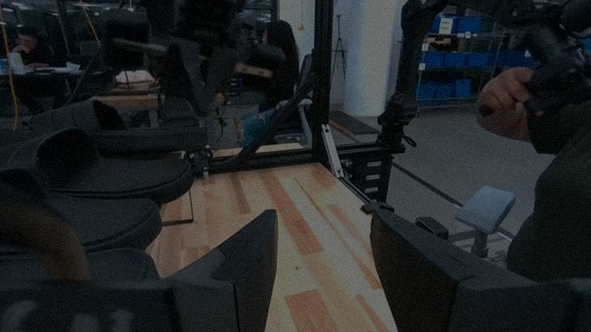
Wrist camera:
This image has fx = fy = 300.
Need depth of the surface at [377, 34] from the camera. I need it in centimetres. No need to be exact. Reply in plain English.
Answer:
Looks like 473 cm.
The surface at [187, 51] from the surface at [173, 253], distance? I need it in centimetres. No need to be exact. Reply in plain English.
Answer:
Approximately 32 cm.
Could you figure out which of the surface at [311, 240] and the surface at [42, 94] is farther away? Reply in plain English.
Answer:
The surface at [42, 94] is farther.
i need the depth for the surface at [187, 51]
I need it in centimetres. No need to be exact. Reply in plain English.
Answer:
The depth is 32 cm.
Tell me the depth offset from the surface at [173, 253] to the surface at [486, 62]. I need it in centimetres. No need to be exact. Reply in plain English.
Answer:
Around 489 cm, I think.
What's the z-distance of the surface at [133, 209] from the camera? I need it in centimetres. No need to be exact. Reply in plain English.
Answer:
Maybe 26 cm.
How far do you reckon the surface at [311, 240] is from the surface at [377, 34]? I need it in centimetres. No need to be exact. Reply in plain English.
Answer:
That's roughly 490 cm.
